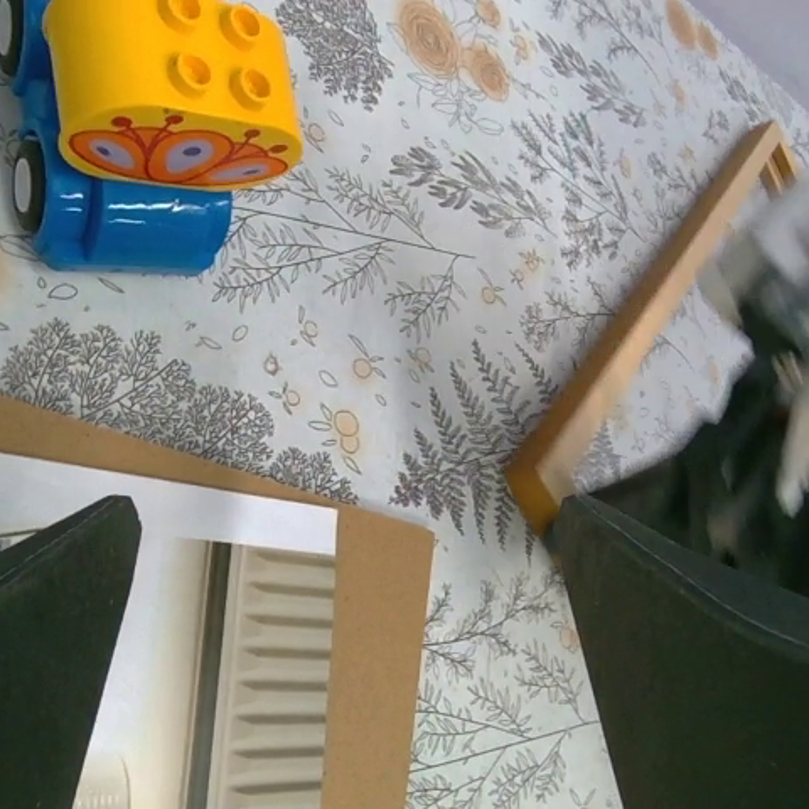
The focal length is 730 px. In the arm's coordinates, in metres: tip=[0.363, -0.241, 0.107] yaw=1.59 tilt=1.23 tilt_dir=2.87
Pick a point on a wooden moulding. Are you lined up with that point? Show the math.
Wooden moulding: at (553, 450)
Where the gripper would land if it went straight down: (166, 533)
Error right in the image ≈ 0.165 m
Error up in the image ≈ 0.043 m
Image right, in the arm's axes = (cos(yaw), sin(yaw)) = (cos(1.59), sin(1.59)) = (-0.019, 1.000)
Image up, in the arm's axes = (-sin(yaw), cos(yaw)) = (-1.000, -0.019)
Move = error right × image right + error up × image up = 0.165 × (-0.019, 1.000) + 0.043 × (-1.000, -0.019) = (-0.046, 0.164) m
New position = tip + move = (0.363, -0.241) + (-0.046, 0.164) = (0.317, -0.077) m
Distance to move = √((-0.046)² + 0.164²) = 0.170 m
Lined up (within 0.02 m)? 0.170 ≥ 0.02, so no
